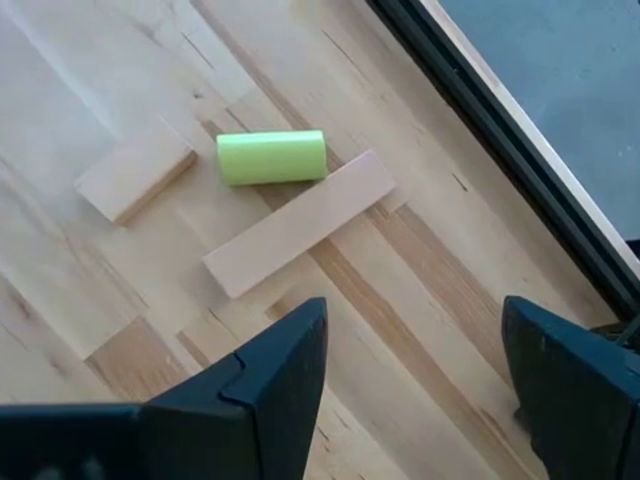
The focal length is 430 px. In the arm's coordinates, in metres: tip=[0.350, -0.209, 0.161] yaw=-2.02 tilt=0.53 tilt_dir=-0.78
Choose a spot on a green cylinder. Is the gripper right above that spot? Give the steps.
Green cylinder: pixel (268, 158)
Spot straight below the gripper: (345, 305)
Offset right in the image ≈ -0.049 m
Offset up in the image ≈ 0.083 m
Image right, in the arm's axes = (cos(yaw), sin(yaw)) = (cos(-2.02), sin(-2.02)) = (-0.434, -0.901)
Image up, in the arm's axes = (-sin(yaw), cos(yaw)) = (0.901, -0.434)
Move = offset right × image right + offset up × image up = -0.049 × (-0.434, -0.901) + 0.083 × (0.901, -0.434) = (0.096, 0.008) m
Target = tip + move = (0.350, -0.209) + (0.096, 0.008) = (0.446, -0.201) m
Distance to move = √(0.096² + 0.008²) = 0.096 m
Lined up (within 0.02 m)? 0.096 ≥ 0.02, so no
